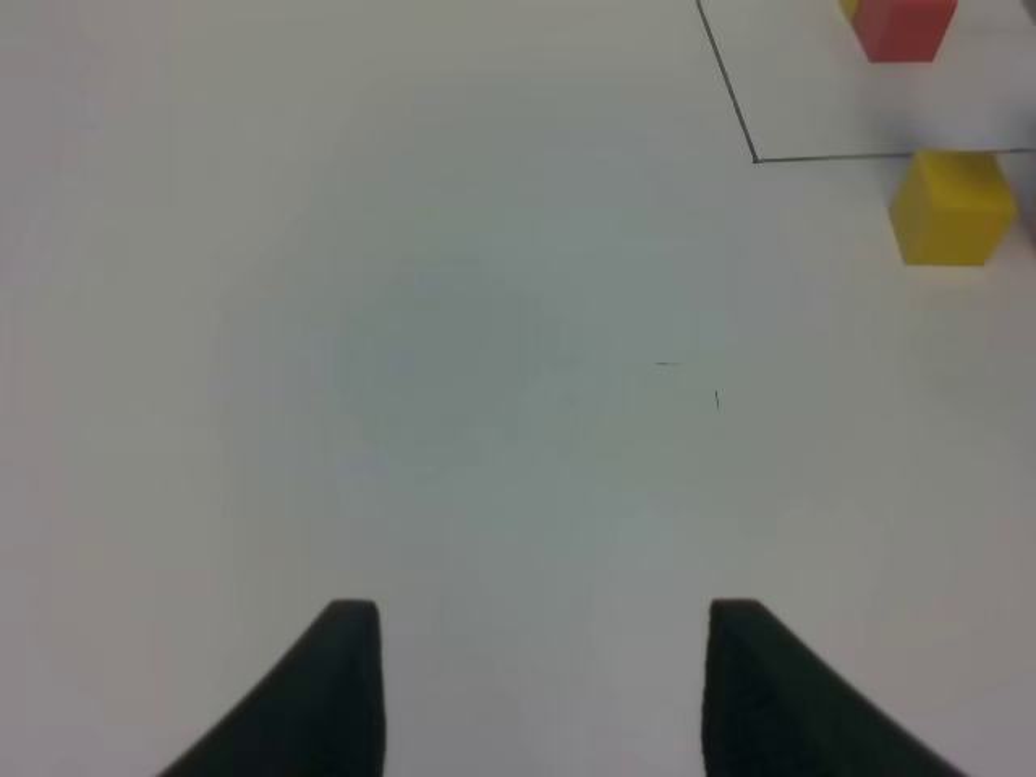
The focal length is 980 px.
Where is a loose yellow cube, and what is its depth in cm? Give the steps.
Pixel: (954, 206)
Endpoints: (891, 206), (1015, 210)
Size in the image = sqrt((1015 - 891)^2 + (210 - 206)^2) = 124 px
True size: about 5.0 cm
Depth = focal length * true size / size in the image = 980 * 5.0 / 124 = 39.5 cm
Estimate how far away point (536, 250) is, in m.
0.41
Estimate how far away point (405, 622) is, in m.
0.30
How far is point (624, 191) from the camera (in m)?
0.43
